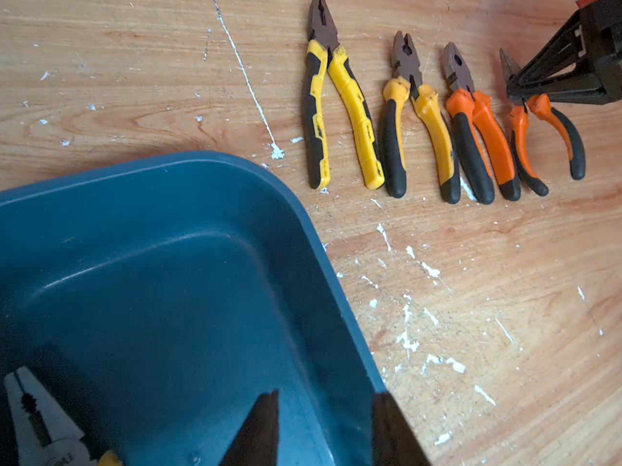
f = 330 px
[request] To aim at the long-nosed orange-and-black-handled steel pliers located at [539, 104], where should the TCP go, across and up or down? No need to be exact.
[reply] Right: 22 cm, then up: 4 cm
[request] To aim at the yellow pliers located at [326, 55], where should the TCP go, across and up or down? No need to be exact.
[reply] Right: 1 cm, then up: 8 cm
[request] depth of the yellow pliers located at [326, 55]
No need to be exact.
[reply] Roughly 27 cm
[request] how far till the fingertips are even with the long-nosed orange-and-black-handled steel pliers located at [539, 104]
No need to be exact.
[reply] Roughly 27 cm
